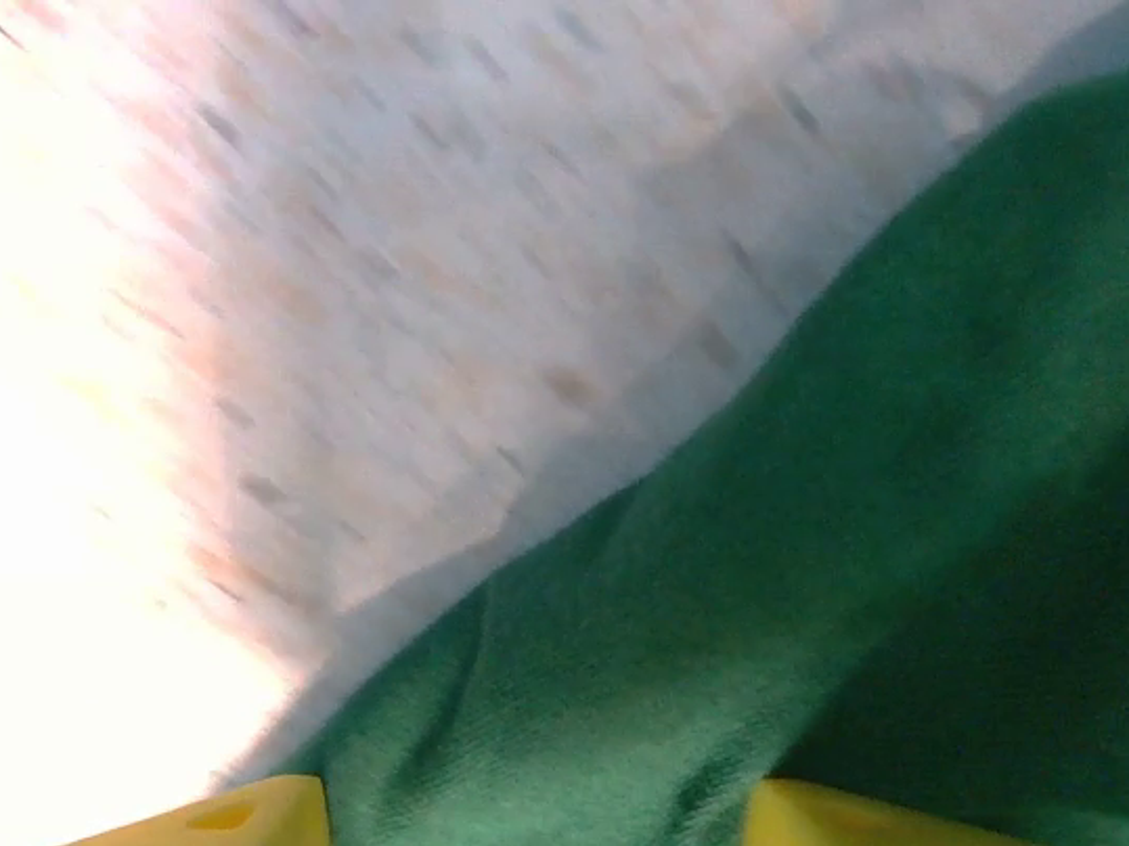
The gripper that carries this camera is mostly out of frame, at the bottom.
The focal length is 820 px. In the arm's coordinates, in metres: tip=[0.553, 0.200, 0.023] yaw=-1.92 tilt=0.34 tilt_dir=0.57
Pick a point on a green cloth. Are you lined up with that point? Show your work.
Green cloth: at (901, 585)
Where the gripper would land: (537, 814)
Offset right in the picture ~ 0.036 m
Offset up in the picture ~ 0.029 m
Picture right, in the arm's axes = (cos(yaw), sin(yaw)) = (cos(-1.92), sin(-1.92)) = (-0.342, -0.940)
Picture up, in the arm's axes = (-sin(yaw), cos(yaw)) = (0.940, -0.342)
Move = offset right * picture right + offset up * picture up = 0.036 * (-0.342, -0.940) + 0.029 * (0.940, -0.342) = (0.015, -0.044) m
Target = tip + move = (0.553, 0.200) + (0.015, -0.044) = (0.568, 0.156) m
Distance to move = sqrt(0.015**2 + (-0.044)**2) = 0.046 m
Lined up (within 0.02 m)? 0.046 >= 0.02, so no
